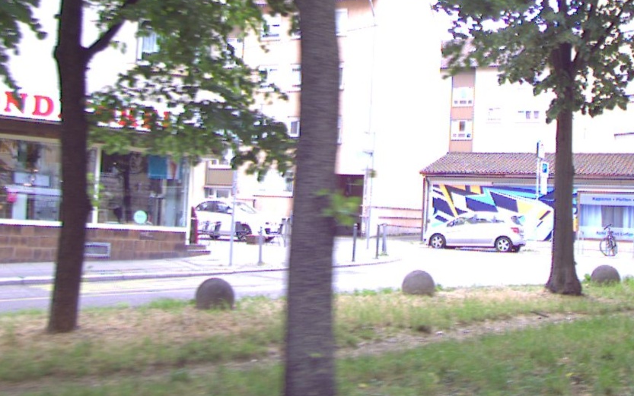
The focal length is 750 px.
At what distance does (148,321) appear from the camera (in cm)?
771

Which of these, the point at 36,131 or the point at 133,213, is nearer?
the point at 36,131

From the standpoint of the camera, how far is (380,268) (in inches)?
631

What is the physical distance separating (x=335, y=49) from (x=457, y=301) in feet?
20.9

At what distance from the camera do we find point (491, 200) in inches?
1401

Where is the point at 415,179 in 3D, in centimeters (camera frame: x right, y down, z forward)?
(600, -106, 4514)

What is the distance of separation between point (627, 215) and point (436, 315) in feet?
90.8

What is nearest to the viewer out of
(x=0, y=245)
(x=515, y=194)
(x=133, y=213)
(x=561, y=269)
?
(x=561, y=269)

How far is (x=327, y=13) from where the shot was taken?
375 cm

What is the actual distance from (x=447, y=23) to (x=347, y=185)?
402 cm

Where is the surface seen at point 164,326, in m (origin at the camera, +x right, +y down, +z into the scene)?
(-1.54, 1.25, 7.62)

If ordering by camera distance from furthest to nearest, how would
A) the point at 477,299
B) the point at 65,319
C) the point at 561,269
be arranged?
the point at 561,269 > the point at 477,299 > the point at 65,319

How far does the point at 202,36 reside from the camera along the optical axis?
24.9 ft

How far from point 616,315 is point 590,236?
87.3 ft

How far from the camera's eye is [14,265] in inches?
619

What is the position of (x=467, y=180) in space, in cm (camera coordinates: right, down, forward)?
(733, -82, 3619)

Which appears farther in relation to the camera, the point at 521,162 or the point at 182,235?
the point at 521,162

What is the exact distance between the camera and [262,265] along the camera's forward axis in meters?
17.0

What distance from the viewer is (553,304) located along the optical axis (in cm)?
930

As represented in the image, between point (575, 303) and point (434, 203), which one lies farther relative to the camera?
point (434, 203)

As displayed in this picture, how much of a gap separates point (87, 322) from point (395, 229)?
114 ft

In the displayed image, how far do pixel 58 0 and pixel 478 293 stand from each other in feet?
20.6

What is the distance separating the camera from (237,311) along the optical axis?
27.9 feet
